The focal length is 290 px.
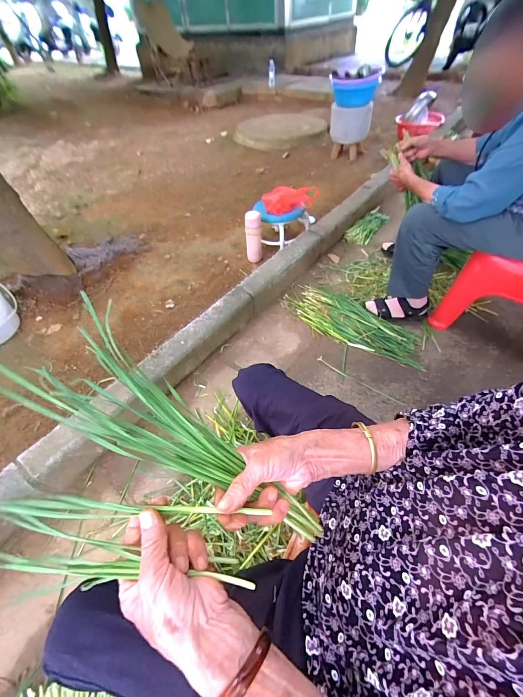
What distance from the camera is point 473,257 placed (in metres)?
0.942

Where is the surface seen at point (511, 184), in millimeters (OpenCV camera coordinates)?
(609, -399, 713)

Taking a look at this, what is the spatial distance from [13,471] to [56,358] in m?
0.466

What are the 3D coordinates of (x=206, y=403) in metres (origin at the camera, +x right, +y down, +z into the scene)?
(-0.184, 0.184, 0.987)

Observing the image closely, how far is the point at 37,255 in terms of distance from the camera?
1.199m

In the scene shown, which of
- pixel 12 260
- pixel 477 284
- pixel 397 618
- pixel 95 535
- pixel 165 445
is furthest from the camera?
pixel 12 260

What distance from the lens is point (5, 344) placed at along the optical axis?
3.783 feet

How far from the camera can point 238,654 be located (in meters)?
0.201

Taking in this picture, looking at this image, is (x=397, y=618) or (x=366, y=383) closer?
(x=397, y=618)

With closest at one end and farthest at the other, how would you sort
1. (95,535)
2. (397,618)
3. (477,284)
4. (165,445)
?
(397,618) → (165,445) → (95,535) → (477,284)

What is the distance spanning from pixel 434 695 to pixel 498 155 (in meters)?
0.973

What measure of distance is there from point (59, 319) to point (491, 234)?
155.5 centimetres

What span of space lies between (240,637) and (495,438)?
9.98 inches

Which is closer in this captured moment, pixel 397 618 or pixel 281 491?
pixel 397 618

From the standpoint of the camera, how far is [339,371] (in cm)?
102.7

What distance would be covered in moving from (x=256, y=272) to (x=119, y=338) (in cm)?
61.2

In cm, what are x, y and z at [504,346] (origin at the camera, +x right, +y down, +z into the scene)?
(89.8, -0.8, 108.3)

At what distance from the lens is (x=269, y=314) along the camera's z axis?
1276 mm

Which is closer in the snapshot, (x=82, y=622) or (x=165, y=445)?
(x=165, y=445)

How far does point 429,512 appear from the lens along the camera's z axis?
0.245m

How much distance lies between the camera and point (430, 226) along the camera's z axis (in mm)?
865

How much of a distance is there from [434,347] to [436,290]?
329 millimetres

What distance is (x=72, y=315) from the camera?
123.6 centimetres
